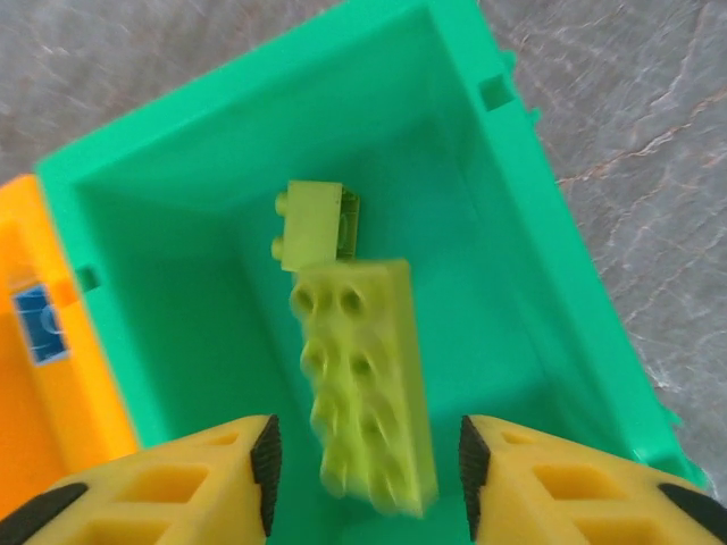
Query: On the screen, to get to the smaller yellow-green brick at x=312, y=227, which vertical direction does the green bin at x=228, y=108 need to take?
Result: down
Query: Is moving the gripper left a move away from the smaller yellow-green brick at x=312, y=227?
Result: no
Query: Based on the image, should the gripper go left or right to retreat from the green bin at x=228, y=108?
Result: right
